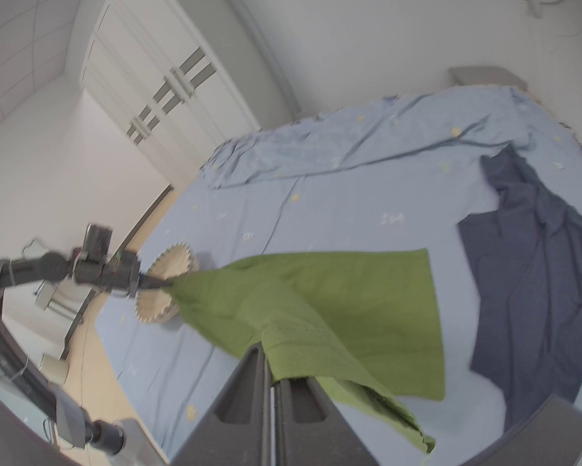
> Is the spot at <329, 261> less than 19 centimeters away from where the picture was taken?
No.
> Camera-to-spot at <264, 219> range?
63.0 centimeters.
> The spot at <208, 111> is it farther from camera than the spot at <245, 216>?
Yes.
